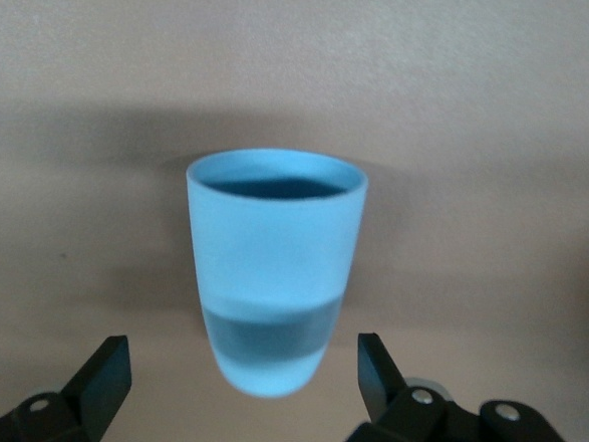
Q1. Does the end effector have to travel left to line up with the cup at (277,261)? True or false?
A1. false

